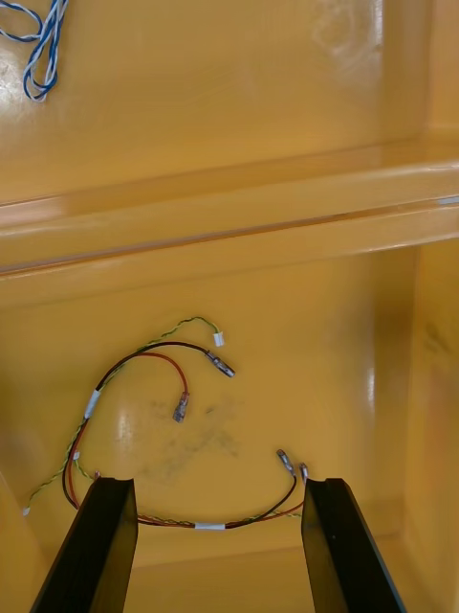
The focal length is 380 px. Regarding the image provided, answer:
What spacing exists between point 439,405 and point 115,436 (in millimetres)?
213

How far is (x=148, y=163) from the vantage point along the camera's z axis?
19.5cm

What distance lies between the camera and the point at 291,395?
255 millimetres

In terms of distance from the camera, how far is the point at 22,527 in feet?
0.951

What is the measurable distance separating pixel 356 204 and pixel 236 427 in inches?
6.95

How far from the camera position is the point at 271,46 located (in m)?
0.177

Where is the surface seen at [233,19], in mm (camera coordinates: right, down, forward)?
(6, -132, 172)

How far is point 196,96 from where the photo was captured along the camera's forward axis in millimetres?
184

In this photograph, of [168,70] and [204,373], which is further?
[204,373]

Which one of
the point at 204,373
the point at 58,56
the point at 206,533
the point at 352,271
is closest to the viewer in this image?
the point at 58,56

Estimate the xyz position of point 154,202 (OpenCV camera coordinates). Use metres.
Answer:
(-0.025, -0.039, 0.143)

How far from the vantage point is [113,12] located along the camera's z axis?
16.9 centimetres

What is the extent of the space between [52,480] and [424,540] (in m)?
0.277

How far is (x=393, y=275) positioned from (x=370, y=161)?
0.282 ft

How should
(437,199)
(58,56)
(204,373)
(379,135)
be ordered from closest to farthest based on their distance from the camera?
(437,199), (58,56), (379,135), (204,373)

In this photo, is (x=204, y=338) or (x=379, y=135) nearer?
(x=379, y=135)

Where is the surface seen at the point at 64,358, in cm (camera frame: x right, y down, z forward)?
(-9.9, 3.3, 23.8)

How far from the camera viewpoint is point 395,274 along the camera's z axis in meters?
0.225

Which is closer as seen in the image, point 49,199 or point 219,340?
point 49,199

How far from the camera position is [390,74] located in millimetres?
184

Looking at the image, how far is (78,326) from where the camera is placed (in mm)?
230

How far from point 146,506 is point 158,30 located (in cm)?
30.7

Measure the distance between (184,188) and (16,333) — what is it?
14.3cm
